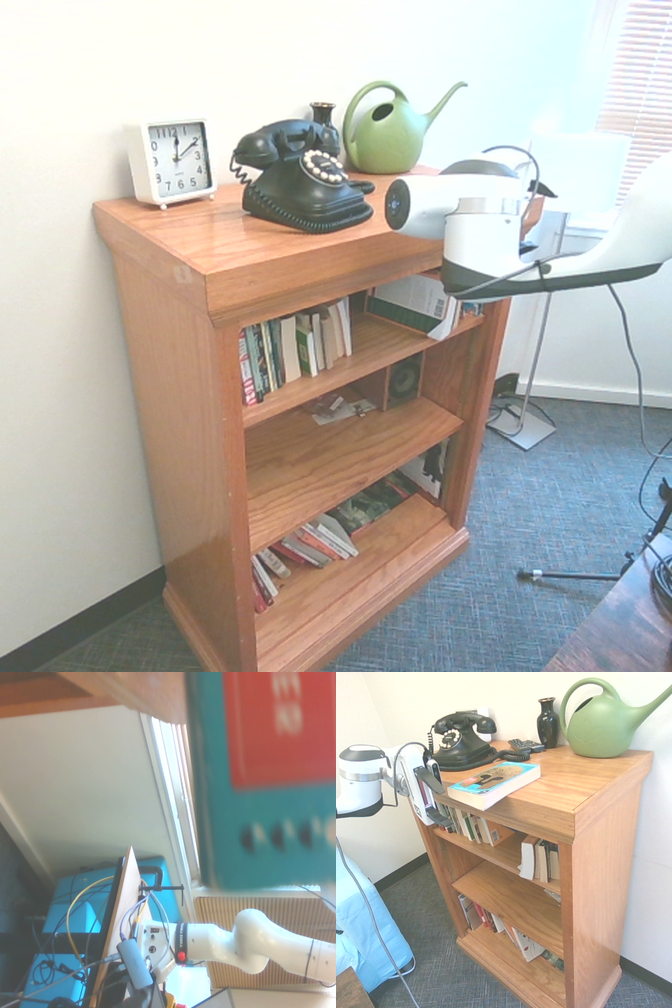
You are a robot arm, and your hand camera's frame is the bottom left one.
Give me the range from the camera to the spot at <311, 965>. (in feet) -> 4.2
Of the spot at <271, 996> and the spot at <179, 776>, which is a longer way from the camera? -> spot at <271, 996>
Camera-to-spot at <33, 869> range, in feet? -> 7.6
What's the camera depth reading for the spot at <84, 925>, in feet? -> 6.1
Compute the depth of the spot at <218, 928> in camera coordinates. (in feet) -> 4.6
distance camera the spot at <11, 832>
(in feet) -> 6.8
